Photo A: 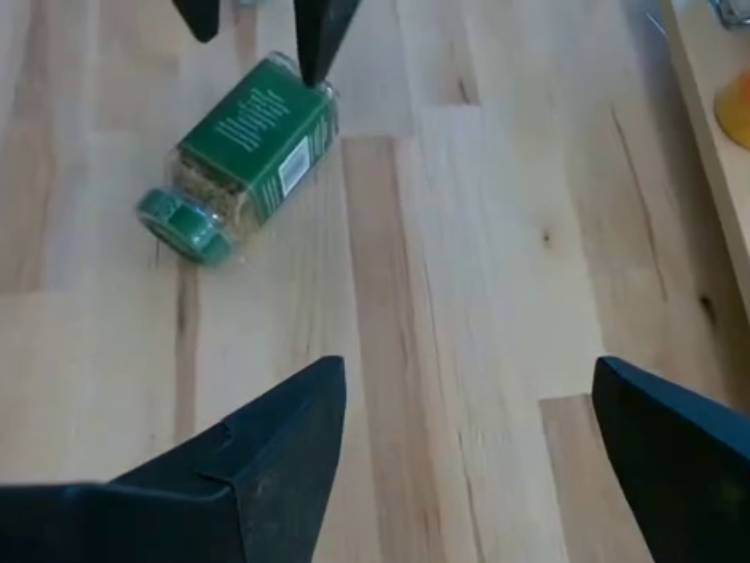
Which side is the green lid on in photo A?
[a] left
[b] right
a
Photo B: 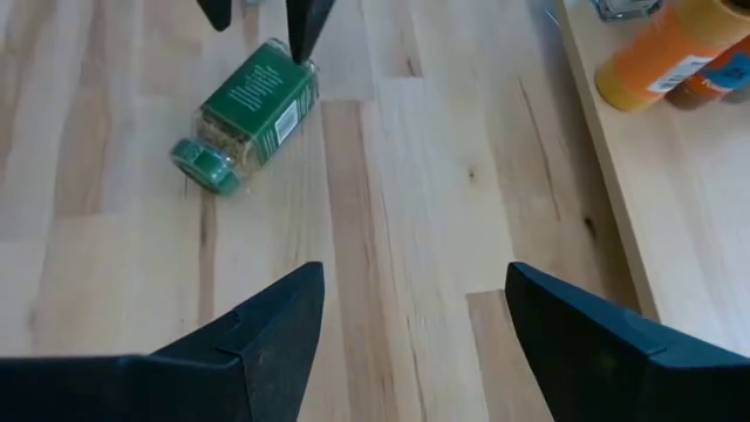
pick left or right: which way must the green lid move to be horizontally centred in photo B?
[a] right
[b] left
a
